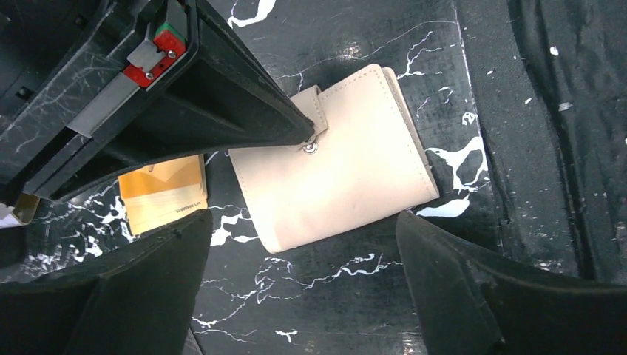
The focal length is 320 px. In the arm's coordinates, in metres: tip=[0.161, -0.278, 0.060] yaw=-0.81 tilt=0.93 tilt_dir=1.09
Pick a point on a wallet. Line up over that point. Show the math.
Wallet: at (325, 185)
Going straight down, the gripper lands at: (325, 211)
Gap right in the image ≈ 0.000 m
Gap up in the image ≈ 0.015 m
Image right, in the arm's axes = (cos(yaw), sin(yaw)) = (cos(-0.81), sin(-0.81)) = (0.689, -0.724)
Image up, in the arm's axes = (-sin(yaw), cos(yaw)) = (0.724, 0.689)
Move = gap right × image right + gap up × image up = 0.000 × (0.689, -0.724) + 0.015 × (0.724, 0.689) = (0.011, 0.010) m
New position = tip + move = (0.161, -0.278) + (0.011, 0.010) = (0.172, -0.268) m
Length of the move = √(0.011² + 0.010²) = 0.015 m
Lined up before moving (within 0.02 m)? 0.015 < 0.02, so yes
